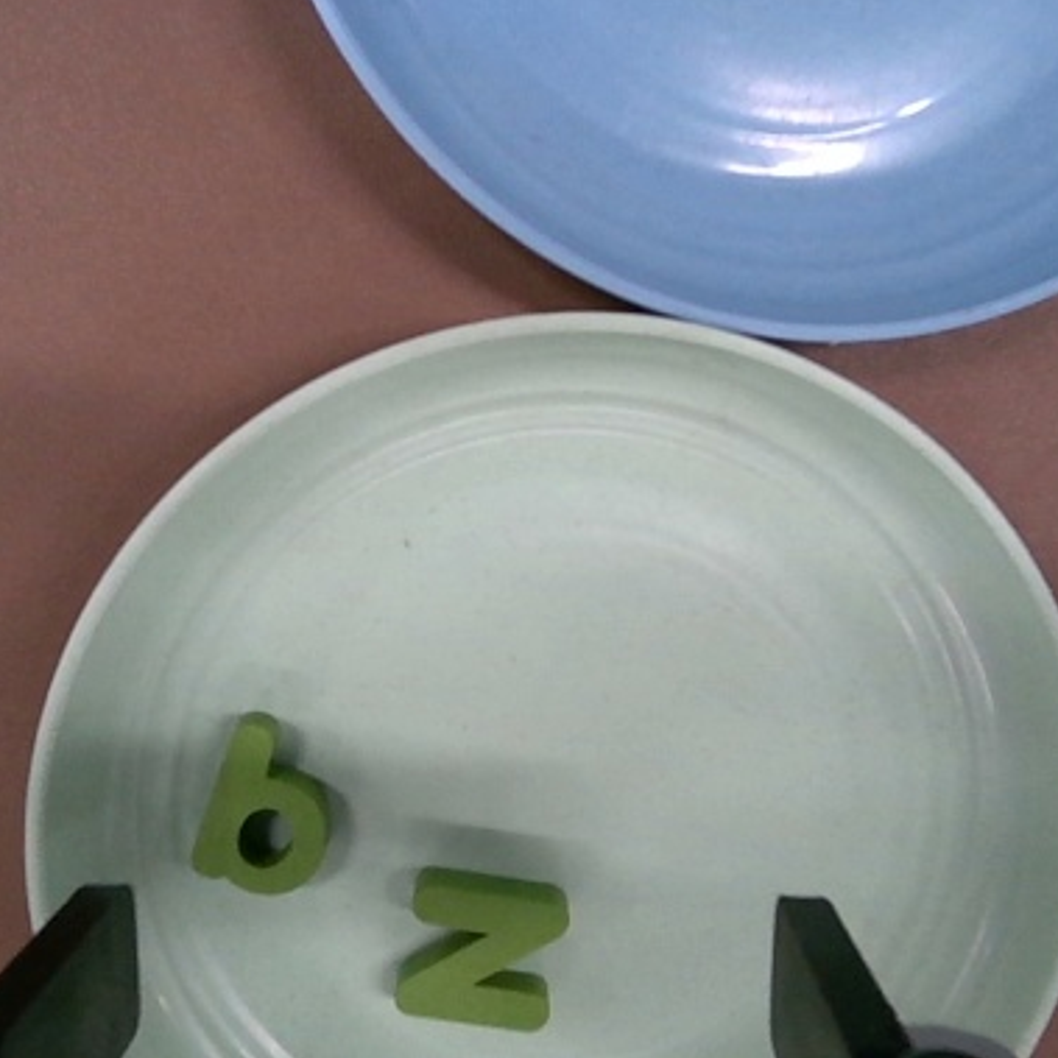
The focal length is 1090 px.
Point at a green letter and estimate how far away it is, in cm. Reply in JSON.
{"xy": [501, 917], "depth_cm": 21.3}
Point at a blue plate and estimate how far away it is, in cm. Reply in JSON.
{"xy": [749, 121], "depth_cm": 20.2}
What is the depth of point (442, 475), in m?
0.21
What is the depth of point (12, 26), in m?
0.19
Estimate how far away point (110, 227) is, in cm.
20.1
